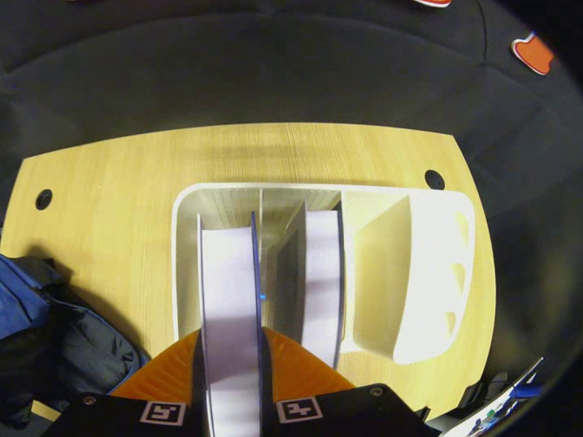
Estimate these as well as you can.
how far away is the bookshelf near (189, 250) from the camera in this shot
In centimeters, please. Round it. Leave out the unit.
29
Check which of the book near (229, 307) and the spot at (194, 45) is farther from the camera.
spot at (194, 45)
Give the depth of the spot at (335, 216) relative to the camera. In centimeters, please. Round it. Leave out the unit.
21
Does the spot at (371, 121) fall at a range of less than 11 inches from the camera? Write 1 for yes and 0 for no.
0
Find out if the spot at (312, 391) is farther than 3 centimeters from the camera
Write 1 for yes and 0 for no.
1
